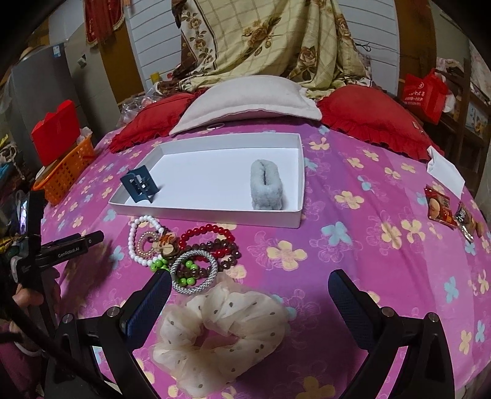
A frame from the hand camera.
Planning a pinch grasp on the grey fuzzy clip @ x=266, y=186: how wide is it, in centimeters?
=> 3.9 cm
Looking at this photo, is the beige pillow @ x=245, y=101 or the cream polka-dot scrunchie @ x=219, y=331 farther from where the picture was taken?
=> The beige pillow
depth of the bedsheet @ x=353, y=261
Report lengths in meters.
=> 0.181 m
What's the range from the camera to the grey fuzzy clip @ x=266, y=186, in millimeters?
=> 221 mm
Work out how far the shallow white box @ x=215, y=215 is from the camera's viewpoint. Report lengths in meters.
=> 0.244 m
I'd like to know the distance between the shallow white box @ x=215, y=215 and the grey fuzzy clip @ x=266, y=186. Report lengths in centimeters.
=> 7.6 cm
